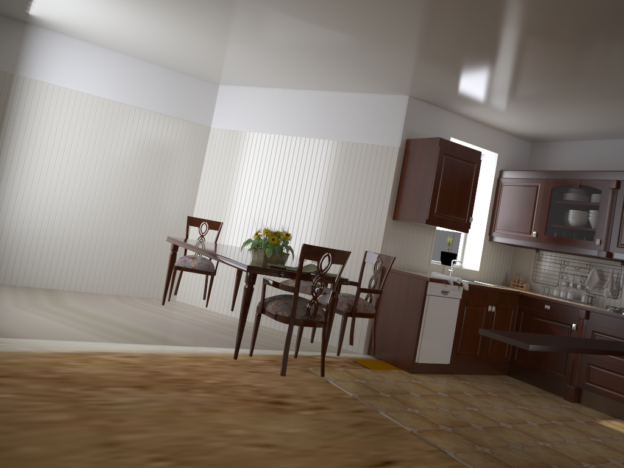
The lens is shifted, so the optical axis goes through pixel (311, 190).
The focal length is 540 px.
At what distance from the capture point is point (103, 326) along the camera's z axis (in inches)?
164

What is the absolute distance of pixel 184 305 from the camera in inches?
225

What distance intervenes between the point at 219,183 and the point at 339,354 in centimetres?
274

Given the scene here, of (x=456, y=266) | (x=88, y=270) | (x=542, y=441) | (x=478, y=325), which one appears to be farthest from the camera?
(x=456, y=266)

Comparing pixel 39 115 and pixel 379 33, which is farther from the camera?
pixel 39 115

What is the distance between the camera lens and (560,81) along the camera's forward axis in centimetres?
401

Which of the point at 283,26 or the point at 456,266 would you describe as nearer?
the point at 283,26

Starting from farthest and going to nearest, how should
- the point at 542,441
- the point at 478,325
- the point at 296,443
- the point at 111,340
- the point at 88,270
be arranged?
the point at 88,270 → the point at 478,325 → the point at 111,340 → the point at 542,441 → the point at 296,443

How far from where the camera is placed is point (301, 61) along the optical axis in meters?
4.68

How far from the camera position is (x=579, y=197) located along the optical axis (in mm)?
5000

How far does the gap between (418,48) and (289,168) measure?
2.10 meters

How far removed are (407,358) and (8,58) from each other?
451cm

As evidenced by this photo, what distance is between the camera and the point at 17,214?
5.08 meters

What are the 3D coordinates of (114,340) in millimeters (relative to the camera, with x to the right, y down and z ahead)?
(-1408, 1067, 3848)

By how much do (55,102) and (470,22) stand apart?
13.0 feet

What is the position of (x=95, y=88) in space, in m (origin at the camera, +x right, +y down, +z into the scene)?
(-2.17, -1.03, 5.41)

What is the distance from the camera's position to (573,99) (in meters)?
4.34

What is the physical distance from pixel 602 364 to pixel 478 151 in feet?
6.76

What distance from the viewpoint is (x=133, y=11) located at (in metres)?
4.23

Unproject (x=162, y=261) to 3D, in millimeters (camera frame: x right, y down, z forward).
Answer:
(-1615, 758, 5815)

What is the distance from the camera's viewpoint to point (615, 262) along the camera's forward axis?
16.6 ft

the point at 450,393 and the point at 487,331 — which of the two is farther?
the point at 450,393

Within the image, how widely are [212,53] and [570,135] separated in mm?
3643
